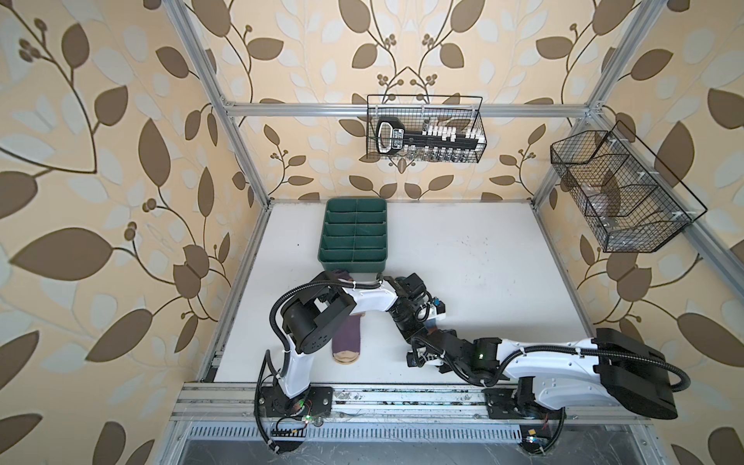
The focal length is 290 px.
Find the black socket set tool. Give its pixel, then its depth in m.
(392, 137), 0.852 m
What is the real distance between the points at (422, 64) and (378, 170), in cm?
41.0
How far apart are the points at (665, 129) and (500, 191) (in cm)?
56.7
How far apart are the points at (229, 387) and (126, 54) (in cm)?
83.6
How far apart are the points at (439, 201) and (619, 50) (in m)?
0.71
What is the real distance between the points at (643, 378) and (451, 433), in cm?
46.0
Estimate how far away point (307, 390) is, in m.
0.66
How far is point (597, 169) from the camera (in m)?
0.87
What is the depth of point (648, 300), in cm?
74.5
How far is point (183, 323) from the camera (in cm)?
78.3
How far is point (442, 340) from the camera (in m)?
0.63
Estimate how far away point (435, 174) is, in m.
1.15
